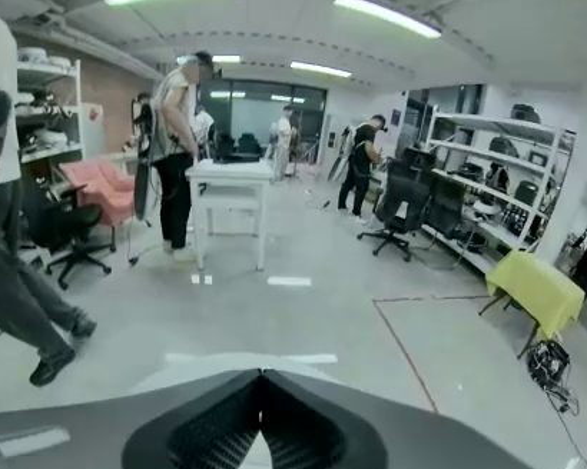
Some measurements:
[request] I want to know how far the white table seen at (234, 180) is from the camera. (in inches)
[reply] Around 57.8 in.
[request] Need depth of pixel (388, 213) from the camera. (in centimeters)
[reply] The depth is 222.4 cm.
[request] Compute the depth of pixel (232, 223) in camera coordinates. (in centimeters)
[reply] The depth is 251.9 cm.
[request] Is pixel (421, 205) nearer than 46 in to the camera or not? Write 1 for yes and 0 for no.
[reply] 0
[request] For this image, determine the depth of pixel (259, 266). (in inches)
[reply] 70.0 in from the camera.
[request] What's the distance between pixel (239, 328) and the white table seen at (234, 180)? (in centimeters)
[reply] Straight line: 98.7 cm.
